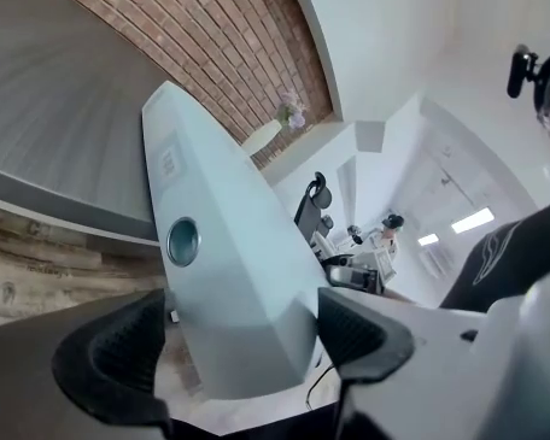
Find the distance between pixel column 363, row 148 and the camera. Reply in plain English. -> The camera is separated from pixel column 363, row 148 by 4.8ft.
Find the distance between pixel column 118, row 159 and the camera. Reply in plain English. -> The camera is separated from pixel column 118, row 159 by 0.4ft.
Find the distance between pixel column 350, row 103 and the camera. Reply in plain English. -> The camera is separated from pixel column 350, row 103 by 3.5ft.
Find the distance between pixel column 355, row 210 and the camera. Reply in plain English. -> The camera is separated from pixel column 355, row 210 by 10.6ft.
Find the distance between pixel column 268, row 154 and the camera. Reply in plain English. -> The camera is separated from pixel column 268, row 154 by 4.3ft.
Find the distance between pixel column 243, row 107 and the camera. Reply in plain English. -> The camera is separated from pixel column 243, row 107 by 2.9ft.
